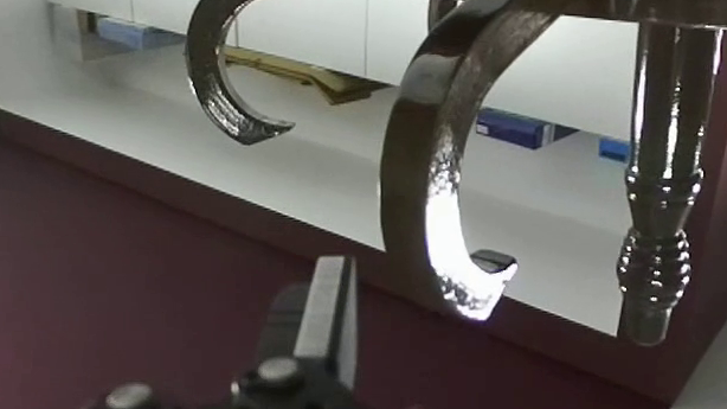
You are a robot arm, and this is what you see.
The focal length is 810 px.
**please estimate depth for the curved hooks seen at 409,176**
23 cm

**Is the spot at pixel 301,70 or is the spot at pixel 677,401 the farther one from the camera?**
The spot at pixel 301,70

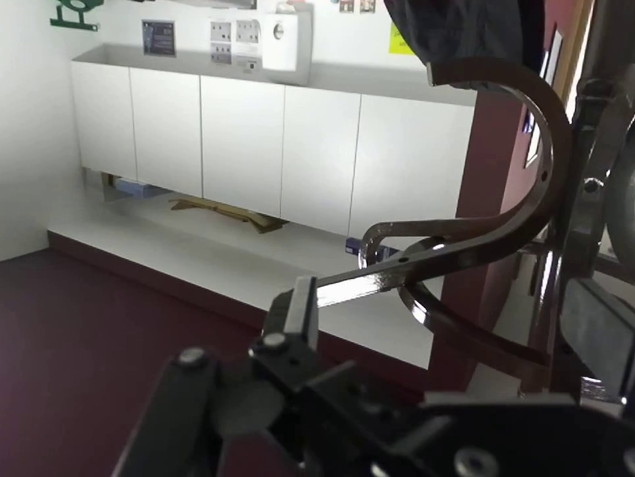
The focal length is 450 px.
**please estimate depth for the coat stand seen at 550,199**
35 cm

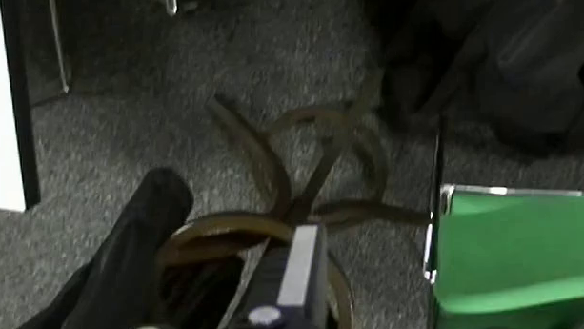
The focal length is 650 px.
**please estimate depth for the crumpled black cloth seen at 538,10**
102 cm

